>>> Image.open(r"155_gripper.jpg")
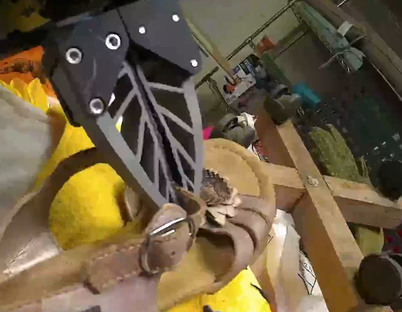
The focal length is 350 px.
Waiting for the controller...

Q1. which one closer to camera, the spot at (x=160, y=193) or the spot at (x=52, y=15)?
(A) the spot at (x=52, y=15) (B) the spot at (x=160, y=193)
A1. (A)

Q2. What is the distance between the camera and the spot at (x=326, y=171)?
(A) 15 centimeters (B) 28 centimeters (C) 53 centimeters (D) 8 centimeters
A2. (C)

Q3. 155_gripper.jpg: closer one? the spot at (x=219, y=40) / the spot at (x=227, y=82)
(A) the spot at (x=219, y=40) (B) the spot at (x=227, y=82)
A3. (B)

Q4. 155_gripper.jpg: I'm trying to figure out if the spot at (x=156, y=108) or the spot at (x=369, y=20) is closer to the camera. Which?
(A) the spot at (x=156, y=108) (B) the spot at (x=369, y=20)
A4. (A)

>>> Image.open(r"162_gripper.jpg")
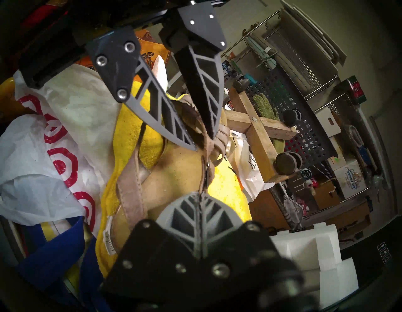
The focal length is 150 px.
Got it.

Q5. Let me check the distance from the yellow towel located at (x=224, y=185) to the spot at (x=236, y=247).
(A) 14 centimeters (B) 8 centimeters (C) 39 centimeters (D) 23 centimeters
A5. (D)

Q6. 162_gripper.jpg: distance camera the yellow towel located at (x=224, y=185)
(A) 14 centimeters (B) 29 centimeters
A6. (B)

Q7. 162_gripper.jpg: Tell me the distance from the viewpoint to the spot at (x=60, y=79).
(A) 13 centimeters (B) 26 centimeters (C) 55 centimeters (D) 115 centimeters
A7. (A)

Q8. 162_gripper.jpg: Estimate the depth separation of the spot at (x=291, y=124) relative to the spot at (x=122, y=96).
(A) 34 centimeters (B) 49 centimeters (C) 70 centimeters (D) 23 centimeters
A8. (A)

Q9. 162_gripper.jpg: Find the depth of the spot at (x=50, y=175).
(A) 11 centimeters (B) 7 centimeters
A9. (A)

